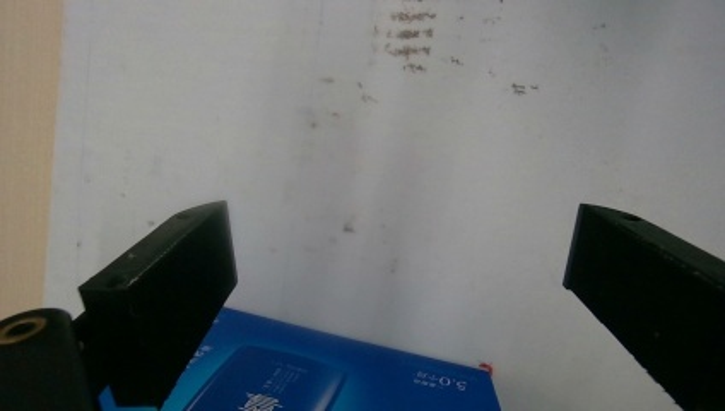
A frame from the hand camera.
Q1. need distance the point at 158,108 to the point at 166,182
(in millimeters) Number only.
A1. 55

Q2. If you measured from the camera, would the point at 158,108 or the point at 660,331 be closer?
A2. point at 660,331

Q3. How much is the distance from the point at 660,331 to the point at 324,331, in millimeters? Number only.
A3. 229

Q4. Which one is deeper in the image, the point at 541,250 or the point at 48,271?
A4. point at 48,271

